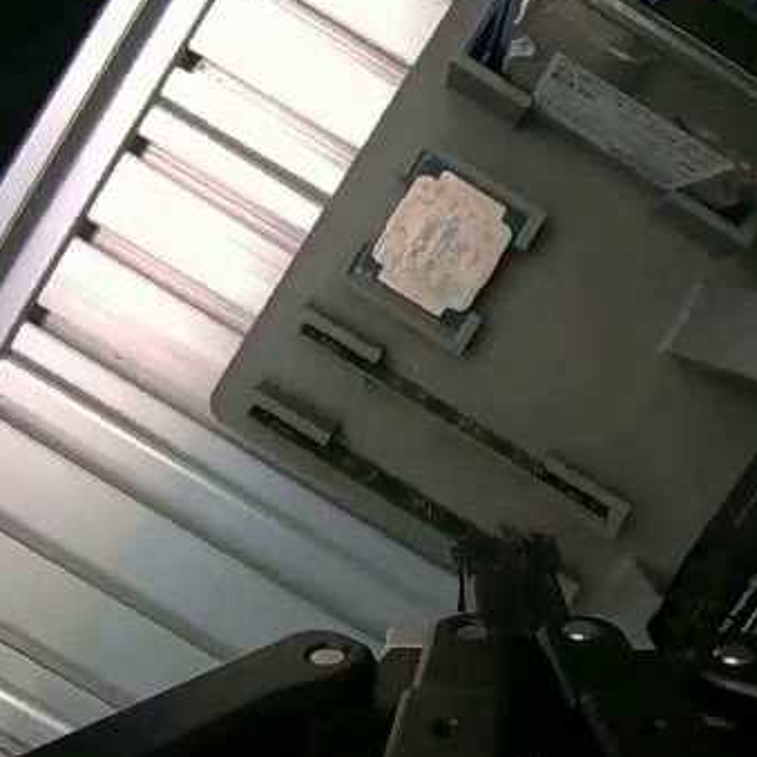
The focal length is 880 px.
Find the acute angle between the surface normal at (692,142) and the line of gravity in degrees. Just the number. 89
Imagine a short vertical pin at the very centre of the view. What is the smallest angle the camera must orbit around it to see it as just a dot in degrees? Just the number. 8
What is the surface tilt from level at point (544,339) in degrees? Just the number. 1
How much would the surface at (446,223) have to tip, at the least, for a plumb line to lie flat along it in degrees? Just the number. 88
